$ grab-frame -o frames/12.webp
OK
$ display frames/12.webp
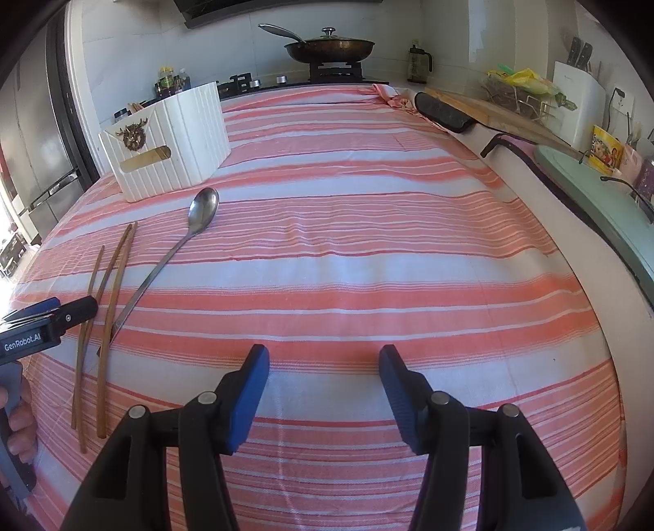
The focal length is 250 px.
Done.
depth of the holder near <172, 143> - 0.22 m.
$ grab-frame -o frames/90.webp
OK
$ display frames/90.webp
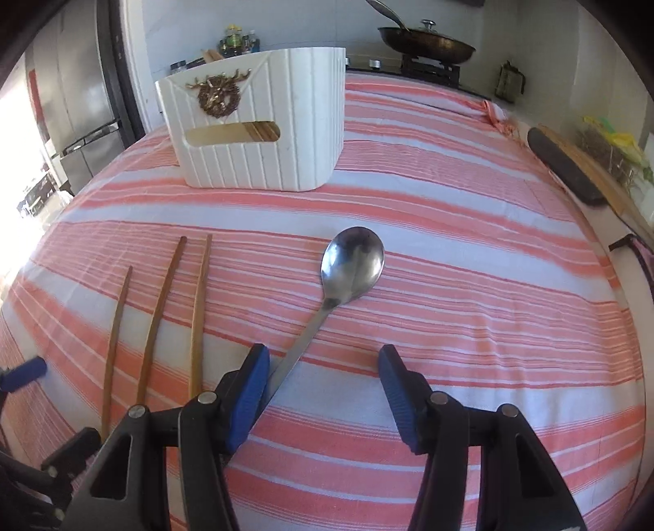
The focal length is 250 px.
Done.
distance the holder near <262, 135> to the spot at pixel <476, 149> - 0.31 m.
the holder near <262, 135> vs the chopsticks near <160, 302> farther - The holder.
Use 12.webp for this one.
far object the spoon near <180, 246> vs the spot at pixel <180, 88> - The spot at pixel <180, 88>.
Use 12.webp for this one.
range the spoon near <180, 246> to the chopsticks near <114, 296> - 0.08 m.
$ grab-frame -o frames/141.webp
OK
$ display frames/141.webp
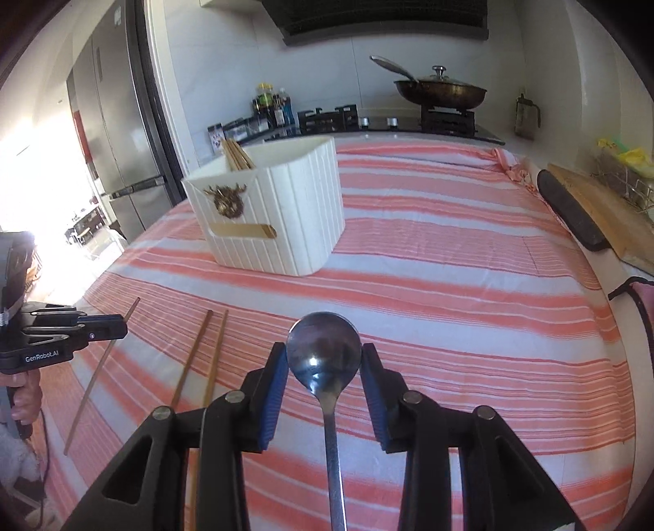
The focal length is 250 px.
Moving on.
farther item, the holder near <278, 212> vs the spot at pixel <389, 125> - The spot at pixel <389, 125>.
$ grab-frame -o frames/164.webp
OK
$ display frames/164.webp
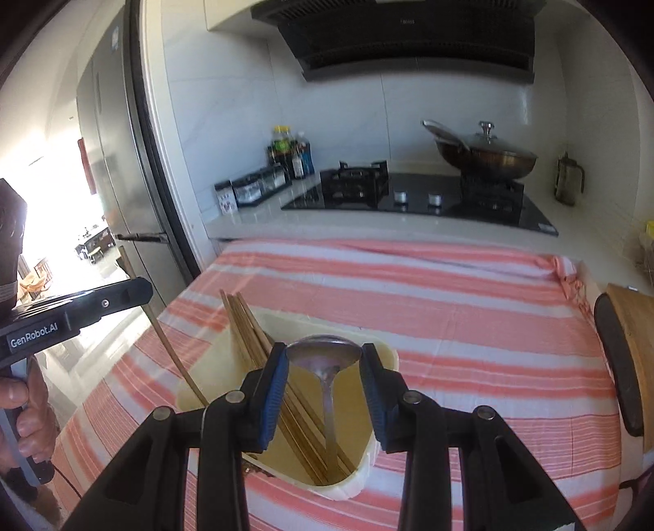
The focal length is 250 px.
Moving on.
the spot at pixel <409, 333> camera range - 0.34 m.
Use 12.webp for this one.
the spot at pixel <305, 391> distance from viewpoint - 0.11 m.
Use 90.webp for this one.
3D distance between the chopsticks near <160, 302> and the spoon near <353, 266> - 0.12 m.
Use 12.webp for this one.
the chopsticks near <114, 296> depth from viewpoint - 0.16 m.
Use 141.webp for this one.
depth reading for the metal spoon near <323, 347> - 0.11 m.
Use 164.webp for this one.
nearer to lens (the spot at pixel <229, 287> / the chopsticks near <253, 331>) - The chopsticks near <253, 331>.
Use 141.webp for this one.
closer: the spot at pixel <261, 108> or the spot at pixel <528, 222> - The spot at pixel <528, 222>.
